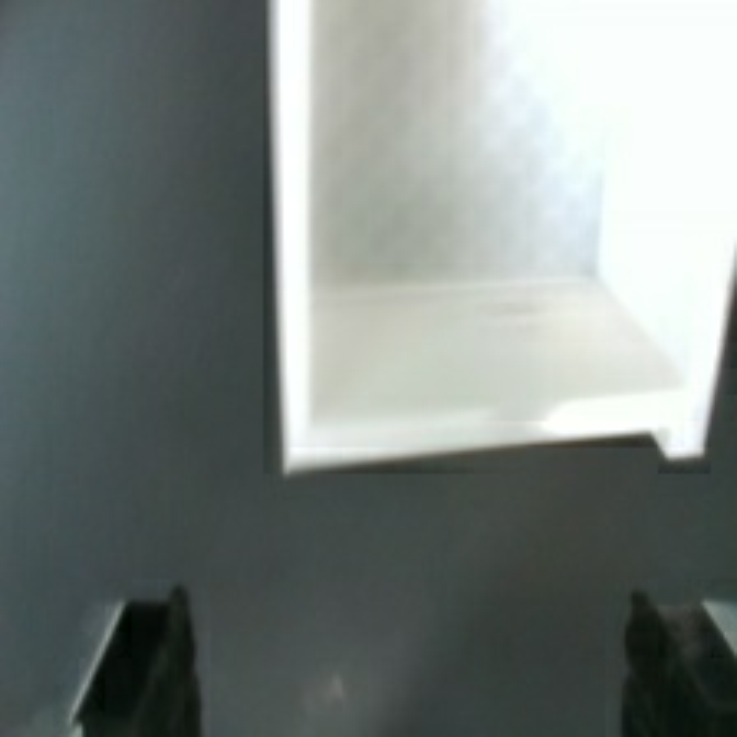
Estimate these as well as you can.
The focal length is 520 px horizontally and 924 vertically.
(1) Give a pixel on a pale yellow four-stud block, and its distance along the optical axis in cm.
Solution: Pale yellow four-stud block not found
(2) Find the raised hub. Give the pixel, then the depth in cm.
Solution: Raised hub not visible
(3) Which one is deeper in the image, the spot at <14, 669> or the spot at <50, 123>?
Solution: The spot at <14, 669>
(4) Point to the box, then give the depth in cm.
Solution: <462, 231>, 13.4 cm
